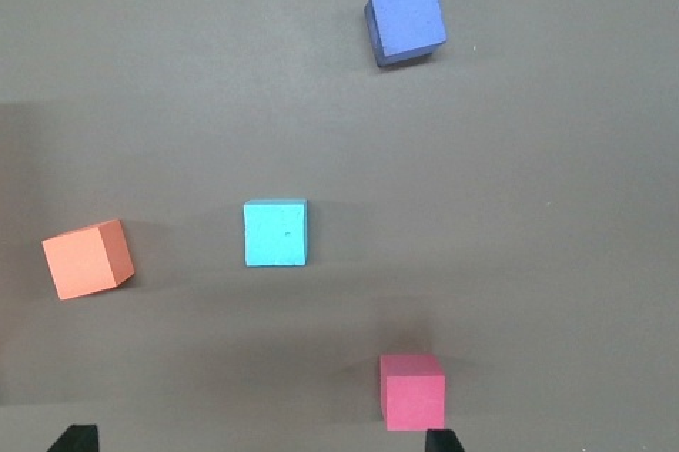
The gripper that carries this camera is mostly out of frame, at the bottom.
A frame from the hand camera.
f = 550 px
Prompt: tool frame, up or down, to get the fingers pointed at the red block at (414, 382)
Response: down

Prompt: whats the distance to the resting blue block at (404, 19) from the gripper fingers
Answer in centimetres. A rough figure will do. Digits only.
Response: 44

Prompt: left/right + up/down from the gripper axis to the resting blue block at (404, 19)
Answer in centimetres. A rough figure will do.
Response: 10 right / 23 up

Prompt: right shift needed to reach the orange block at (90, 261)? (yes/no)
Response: no

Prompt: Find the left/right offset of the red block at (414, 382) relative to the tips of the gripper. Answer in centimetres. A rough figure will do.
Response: 12 right

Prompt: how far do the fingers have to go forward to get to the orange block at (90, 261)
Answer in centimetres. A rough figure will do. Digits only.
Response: 38

